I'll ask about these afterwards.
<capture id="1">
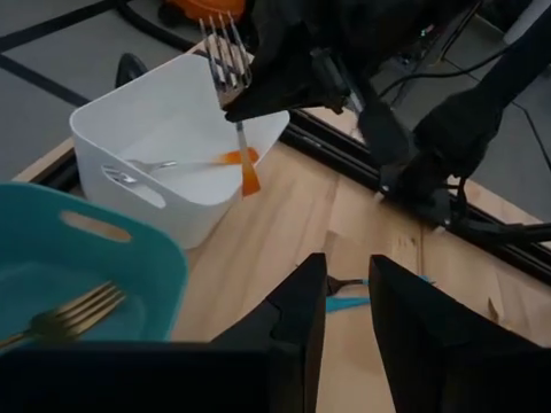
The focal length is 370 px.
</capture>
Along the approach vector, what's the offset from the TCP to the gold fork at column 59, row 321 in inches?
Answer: Around 4.7 in.
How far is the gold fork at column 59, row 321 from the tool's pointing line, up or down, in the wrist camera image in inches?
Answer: 4.3 in down.
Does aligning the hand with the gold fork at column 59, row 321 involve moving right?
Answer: Nope.
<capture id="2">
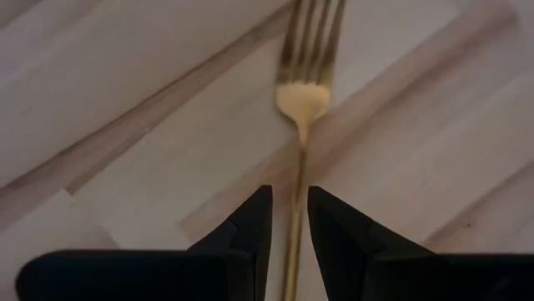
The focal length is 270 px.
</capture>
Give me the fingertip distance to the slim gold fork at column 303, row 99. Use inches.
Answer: Around 1.9 in.
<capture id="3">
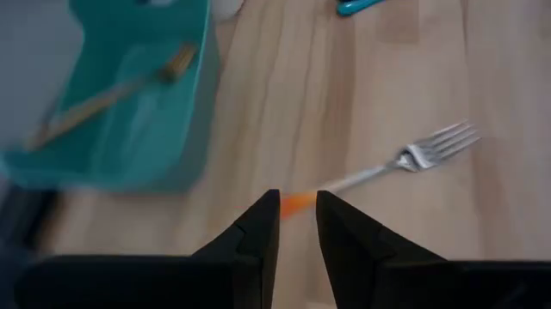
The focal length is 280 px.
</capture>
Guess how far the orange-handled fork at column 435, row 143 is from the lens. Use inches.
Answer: Around 10.1 in.
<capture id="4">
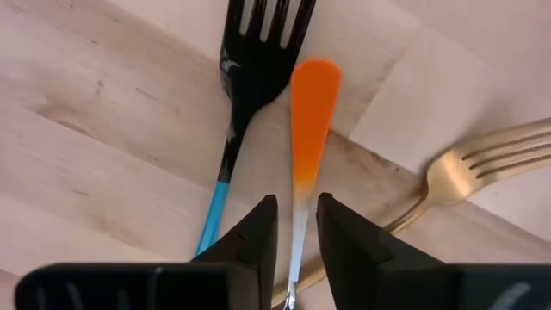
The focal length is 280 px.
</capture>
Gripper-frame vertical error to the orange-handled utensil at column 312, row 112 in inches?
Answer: 1.4 in up.
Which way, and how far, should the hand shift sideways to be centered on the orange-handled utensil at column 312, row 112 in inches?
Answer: 0.1 in to the right.
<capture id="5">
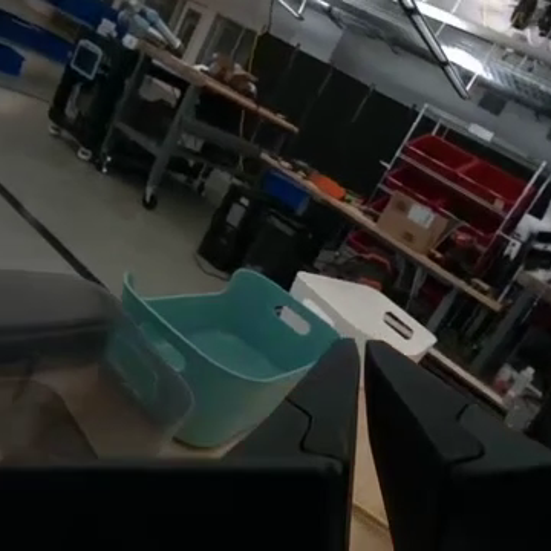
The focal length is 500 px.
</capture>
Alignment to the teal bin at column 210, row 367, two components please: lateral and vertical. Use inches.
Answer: 3.3 in to the left and 4.3 in down.
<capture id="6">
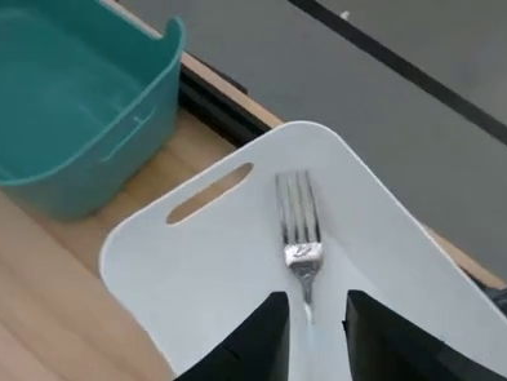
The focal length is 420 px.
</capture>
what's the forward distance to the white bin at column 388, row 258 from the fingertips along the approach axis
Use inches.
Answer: Around 5.4 in.
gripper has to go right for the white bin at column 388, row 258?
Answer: Yep.
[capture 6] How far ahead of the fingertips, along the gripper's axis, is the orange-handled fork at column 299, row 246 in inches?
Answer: Around 5.9 in.
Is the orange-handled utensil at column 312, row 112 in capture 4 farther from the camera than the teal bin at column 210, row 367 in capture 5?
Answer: Nope.
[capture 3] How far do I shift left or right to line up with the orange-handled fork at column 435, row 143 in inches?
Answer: 5.3 in to the right.
